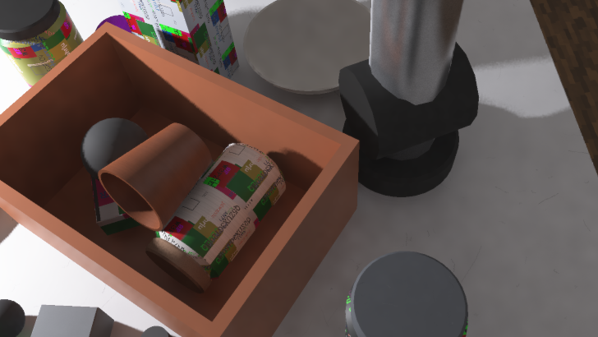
What's the range from the camera to the cup at (157, 175)? A rough figure will do.
Answer: about 45cm
Estimate depth: the jar at (404, 320). A rough figure will do.
Answer: about 33cm
Who is nearer to the camera, the surface at (65, 154) or the surface at (10, 89)?
Answer: the surface at (65, 154)
What's the z-distance of the surface at (439, 159) from the camera? A rough figure will do.
Answer: about 54cm
i need the depth for the surface at (176, 245)
A rough figure will do.
Answer: about 47cm
